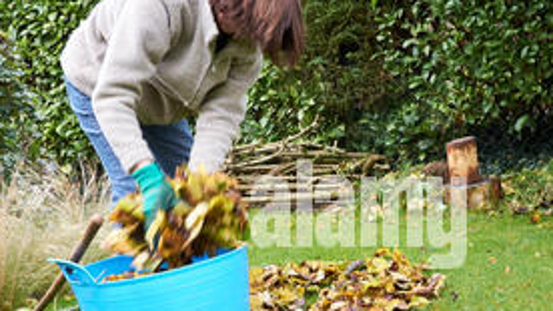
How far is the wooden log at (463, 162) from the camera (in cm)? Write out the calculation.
Edges: (468, 136), (468, 183)
True size ≈ 35.4 cm
Size in pixels = 183 − 136 = 47 px
Focal length ≈ 610 px
Depth = focal length × true size / size in pixels = 610 × 35.4 / 47 = 459.4 cm
